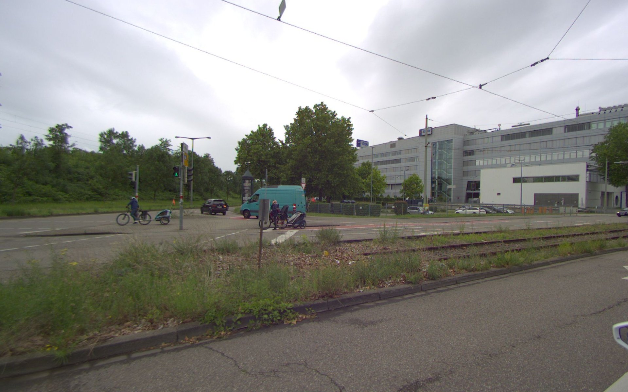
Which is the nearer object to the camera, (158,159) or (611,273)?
(611,273)

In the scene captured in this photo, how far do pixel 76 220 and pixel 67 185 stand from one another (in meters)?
36.8

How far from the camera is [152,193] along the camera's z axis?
69529 mm

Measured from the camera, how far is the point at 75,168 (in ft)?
179

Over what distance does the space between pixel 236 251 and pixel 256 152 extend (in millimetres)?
45275

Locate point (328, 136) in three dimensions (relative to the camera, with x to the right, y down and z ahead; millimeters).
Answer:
(1781, -8492, 46125)

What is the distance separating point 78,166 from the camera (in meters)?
54.8

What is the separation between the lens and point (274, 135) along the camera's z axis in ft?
170

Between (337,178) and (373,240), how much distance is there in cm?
3388

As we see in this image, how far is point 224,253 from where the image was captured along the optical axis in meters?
8.28

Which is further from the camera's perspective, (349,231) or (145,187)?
(145,187)

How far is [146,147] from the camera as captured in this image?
230 feet

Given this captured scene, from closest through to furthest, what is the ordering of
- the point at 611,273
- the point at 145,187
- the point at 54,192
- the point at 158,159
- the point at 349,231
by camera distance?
the point at 611,273 < the point at 349,231 < the point at 54,192 < the point at 158,159 < the point at 145,187

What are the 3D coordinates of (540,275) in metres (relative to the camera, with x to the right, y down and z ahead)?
(4.75, 1.56, 6.82)

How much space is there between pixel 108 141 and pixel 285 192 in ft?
169

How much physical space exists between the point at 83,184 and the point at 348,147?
43.3 metres

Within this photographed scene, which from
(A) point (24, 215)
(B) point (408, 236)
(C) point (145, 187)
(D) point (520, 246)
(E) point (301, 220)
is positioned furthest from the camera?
(C) point (145, 187)

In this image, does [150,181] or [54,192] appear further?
[150,181]

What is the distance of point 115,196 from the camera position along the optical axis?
55656 millimetres

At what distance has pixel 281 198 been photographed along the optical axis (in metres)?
26.4

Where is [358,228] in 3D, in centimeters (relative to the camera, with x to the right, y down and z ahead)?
(230, 157, 1758)

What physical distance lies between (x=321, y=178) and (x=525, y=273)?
38572 millimetres

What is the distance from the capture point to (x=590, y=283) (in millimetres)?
6217
